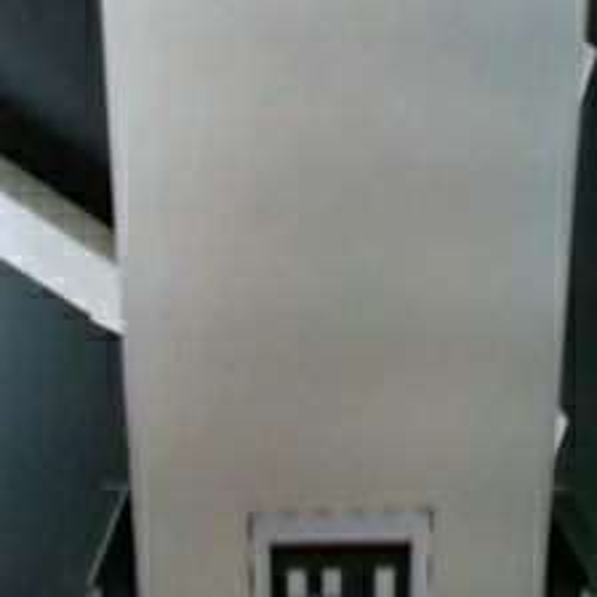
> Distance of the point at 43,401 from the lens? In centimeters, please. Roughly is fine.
27
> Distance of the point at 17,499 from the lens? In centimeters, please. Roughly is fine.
28
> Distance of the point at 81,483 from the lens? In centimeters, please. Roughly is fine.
28
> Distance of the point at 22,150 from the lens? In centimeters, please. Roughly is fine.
25
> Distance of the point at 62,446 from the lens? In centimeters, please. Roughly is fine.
28
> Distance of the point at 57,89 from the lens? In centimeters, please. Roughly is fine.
24
